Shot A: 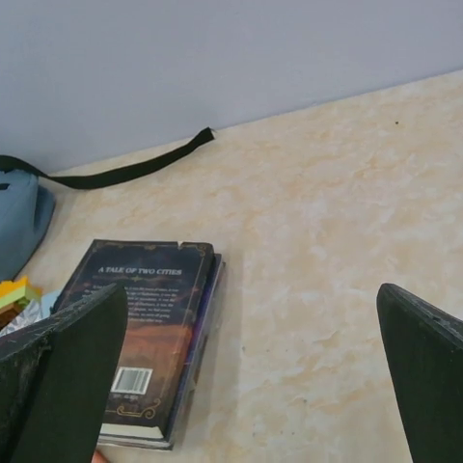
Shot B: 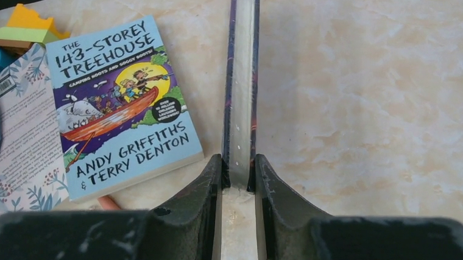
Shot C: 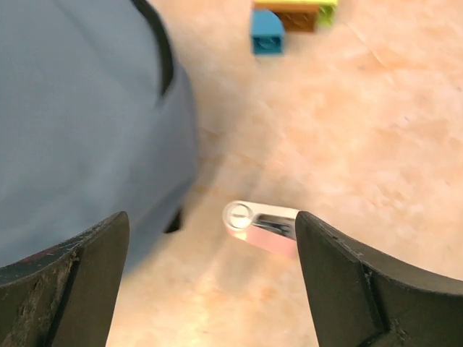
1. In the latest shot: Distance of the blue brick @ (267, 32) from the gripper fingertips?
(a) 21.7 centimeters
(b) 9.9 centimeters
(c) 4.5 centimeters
(a) 21.7 centimeters
